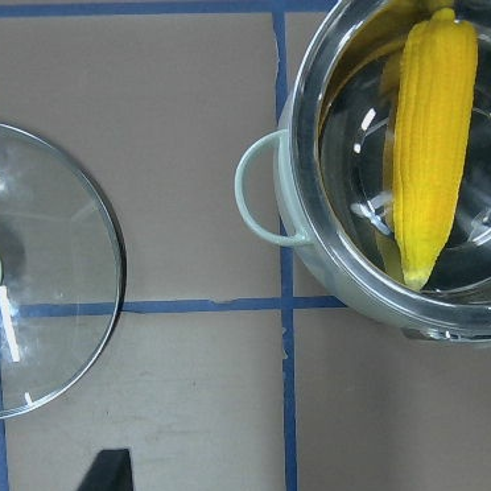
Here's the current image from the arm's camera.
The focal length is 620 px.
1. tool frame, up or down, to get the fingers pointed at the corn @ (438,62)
up
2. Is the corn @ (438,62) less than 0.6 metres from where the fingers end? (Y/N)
Y
